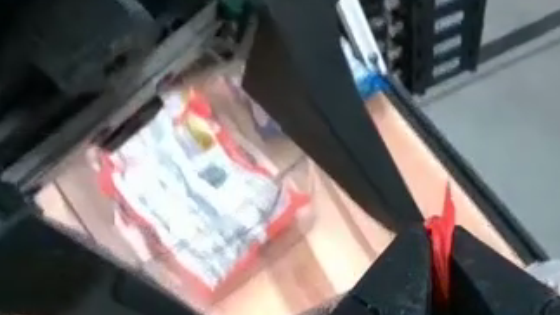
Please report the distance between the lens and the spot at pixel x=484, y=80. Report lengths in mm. 1801
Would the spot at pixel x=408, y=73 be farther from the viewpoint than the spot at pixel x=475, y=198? yes
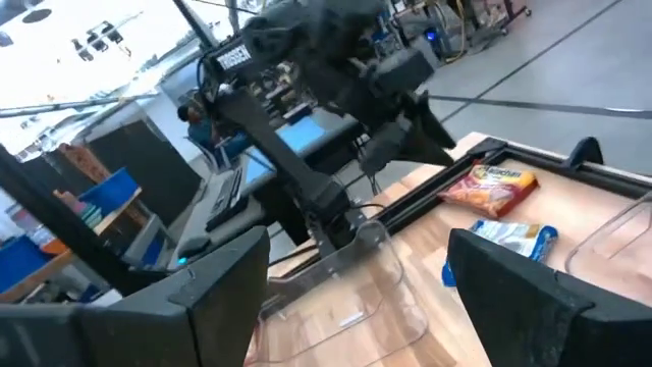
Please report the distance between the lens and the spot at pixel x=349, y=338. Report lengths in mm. 503
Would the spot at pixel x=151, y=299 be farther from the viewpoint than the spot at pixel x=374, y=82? no
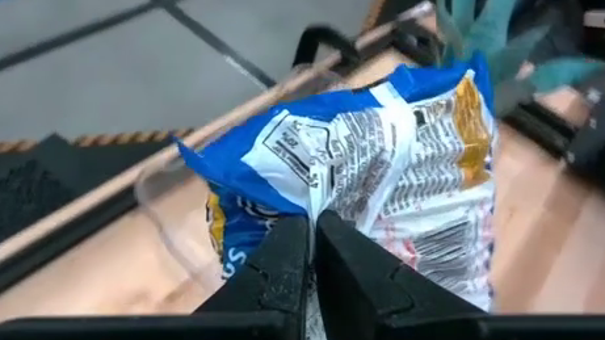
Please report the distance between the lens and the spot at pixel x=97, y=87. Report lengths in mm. 1704
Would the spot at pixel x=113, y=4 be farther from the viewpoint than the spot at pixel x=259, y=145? yes
